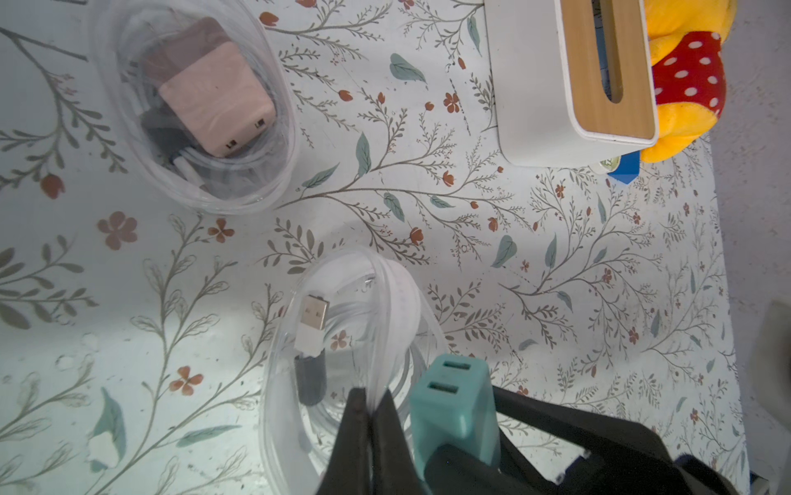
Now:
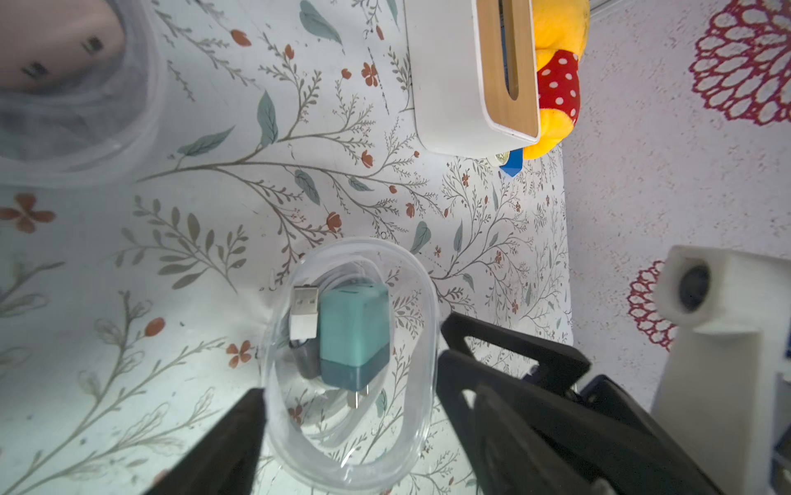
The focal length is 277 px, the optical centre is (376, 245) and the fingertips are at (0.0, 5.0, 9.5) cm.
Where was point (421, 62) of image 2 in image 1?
[504, 82]
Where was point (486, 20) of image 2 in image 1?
[575, 29]
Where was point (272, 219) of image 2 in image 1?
[365, 233]
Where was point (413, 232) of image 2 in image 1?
[495, 246]
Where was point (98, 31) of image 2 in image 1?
[263, 116]
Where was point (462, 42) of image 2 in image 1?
[546, 56]
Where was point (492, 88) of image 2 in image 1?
[583, 96]
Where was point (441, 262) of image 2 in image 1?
[529, 277]
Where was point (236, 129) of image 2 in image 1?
[341, 165]
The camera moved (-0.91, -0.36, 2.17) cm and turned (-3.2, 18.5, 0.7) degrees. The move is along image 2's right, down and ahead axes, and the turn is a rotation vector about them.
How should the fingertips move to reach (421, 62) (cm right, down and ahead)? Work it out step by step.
Match in image 1: (504, 82)
Lens distortion: small
Corrected for the turn = (504, 82) rotated by (3.2, -18.5, -0.7) degrees = (407, 75)
Parallax in x = 407 − 421 = -14 px
Pixels from centre = 407 − 376 = 31 px
Depth = (focal length × move right − pixels from centre × move ahead) ÷ parallax = (277 × (-0.91) − 31 × 2.17) ÷ (-14) = (-252.07 − 67.27) ÷ (-14) = -319.34 ÷ (-14) = 22.8 cm
Right of the camera ≈ 3.7 cm
Down from the camera ≈ -14.1 cm
Offset = (right, down, depth) − fingertips = (3.7, -14.1, 22.8) − (0.0, 5.0, 9.5) = (3.7, -19.1, 13.3) cm
If I closed now, would that point be between the fingertips? no
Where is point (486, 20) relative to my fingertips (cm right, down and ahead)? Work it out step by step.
Match in image 1: (575, 29)
Lens distortion: small
Corrected for the turn = (575, 29) rotated by (3.2, -18.5, -0.7) degrees = (465, 38)
Parallax in x = 465 − 486 = -21 px
Pixels from centre = 465 − 376 = 89 px
Depth = (focal length × move right − pixels from centre × move ahead) ÷ parallax = (277 × (-0.91) − 89 × 2.17) ÷ (-21) = (-252.07 − 193.13) ÷ (-21) = -445.2 ÷ (-21) = 21.2 cm
Right of the camera ≈ 8.5 cm
Down from the camera ≈ -16.1 cm
Offset = (right, down, depth) − fingertips = (8.5, -16.1, 21.2) − (0.0, 5.0, 9.5) = (8.5, -21.1, 11.7) cm
If I closed now, would that point be between the fingertips? no
